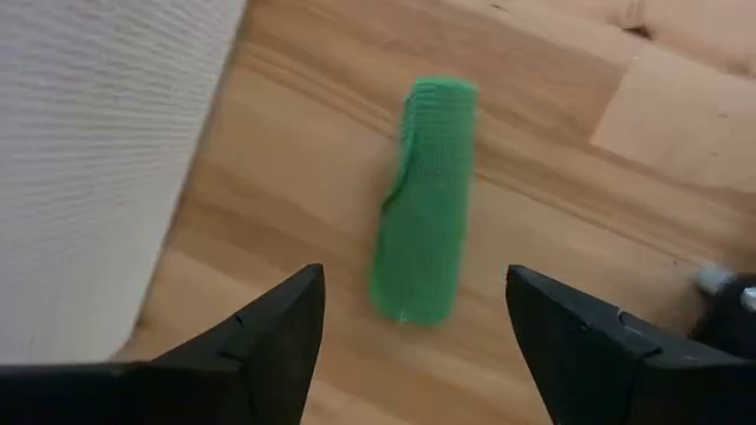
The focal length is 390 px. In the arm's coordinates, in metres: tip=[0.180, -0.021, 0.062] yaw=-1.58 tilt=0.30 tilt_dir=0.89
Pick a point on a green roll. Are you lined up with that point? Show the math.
Green roll: pixel (427, 202)
Where the gripper would land: (439, 239)
Error right in the image ≈ -0.005 m
Error up in the image ≈ 0.015 m
Image right, in the arm's axes = (cos(yaw), sin(yaw)) = (cos(-1.58), sin(-1.58)) = (-0.009, -1.000)
Image up, in the arm's axes = (-sin(yaw), cos(yaw)) = (1.000, -0.009)
Move = error right × image right + error up × image up = -0.005 × (-0.009, -1.000) + 0.015 × (1.000, -0.009) = (0.015, 0.005) m
Target = tip + move = (0.180, -0.021) + (0.015, 0.005) = (0.195, -0.016) m
Distance to move = √(0.015² + 0.005²) = 0.016 m
Lined up (within 0.02 m)? 0.016 < 0.02, so yes
